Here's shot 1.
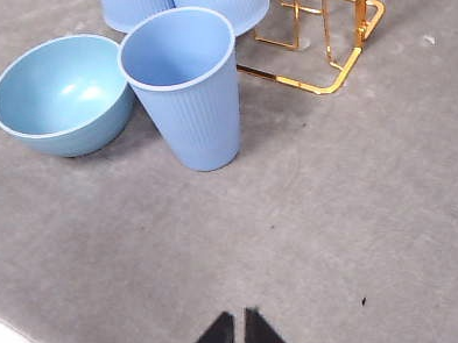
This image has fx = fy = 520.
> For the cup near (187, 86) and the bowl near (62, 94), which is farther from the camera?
the bowl
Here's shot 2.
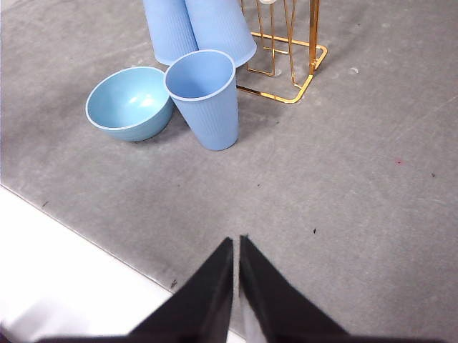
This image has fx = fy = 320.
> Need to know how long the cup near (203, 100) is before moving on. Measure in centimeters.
around 12.0 centimetres
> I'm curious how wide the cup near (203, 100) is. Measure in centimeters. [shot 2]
around 7.0 centimetres
